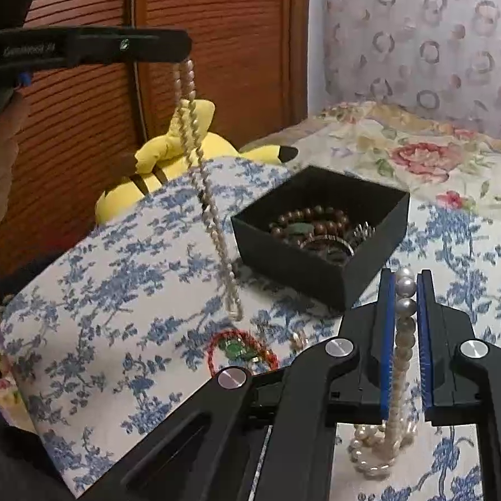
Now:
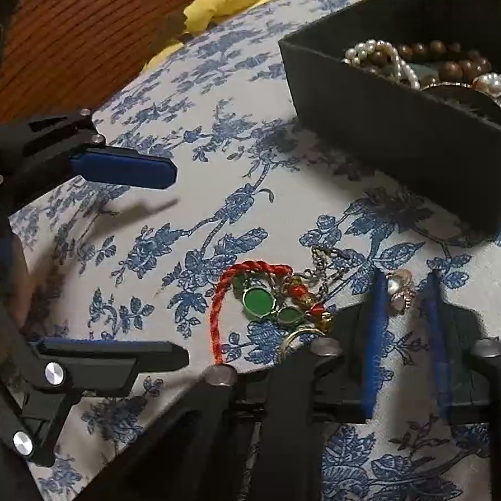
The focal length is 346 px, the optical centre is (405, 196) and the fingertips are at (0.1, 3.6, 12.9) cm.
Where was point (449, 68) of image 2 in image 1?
[319, 228]
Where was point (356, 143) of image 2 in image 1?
[273, 273]
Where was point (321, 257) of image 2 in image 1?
[262, 328]
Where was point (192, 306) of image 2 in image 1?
[195, 356]
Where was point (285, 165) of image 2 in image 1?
[237, 285]
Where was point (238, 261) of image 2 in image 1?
[219, 331]
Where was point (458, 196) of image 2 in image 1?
[324, 294]
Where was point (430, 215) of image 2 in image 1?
[313, 305]
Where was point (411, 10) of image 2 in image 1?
[302, 188]
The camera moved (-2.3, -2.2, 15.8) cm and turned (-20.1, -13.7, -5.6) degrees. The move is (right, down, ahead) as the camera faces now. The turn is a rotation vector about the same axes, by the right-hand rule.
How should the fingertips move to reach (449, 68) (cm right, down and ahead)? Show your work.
Same point in image 1: (319, 228)
Lens distortion: too large to triangulate
Estimated depth ≈ 18.5 cm
Right of the camera ≈ 2.5 cm
Down from the camera ≈ -7.2 cm
From the fingertips = (right, down, depth) − fingertips = (2.5, -7.2, 18.5) − (0.1, 3.6, 12.9) = (2.4, -10.8, 5.6) cm
Is that point where the fingertips would close? no
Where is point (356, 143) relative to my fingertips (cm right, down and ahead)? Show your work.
Same point in image 1: (273, 273)
Lens distortion: too large to triangulate
Estimated depth ≈ 16.7 cm
Right of the camera = (x − centre x) × depth ÷ focal length = (356 − 405) × 16.7 ÷ 346 = -2.4 cm
Down from the camera = (y − centre y) × depth ÷ focal length = (143 − 196) × 16.7 ÷ 346 = -2.6 cm
From the fingertips = (right, down, depth) − fingertips = (-2.4, -2.6, 16.7) − (0.1, 3.6, 12.9) = (-2.5, -6.2, 3.8) cm
Is that point where the fingertips would close? no
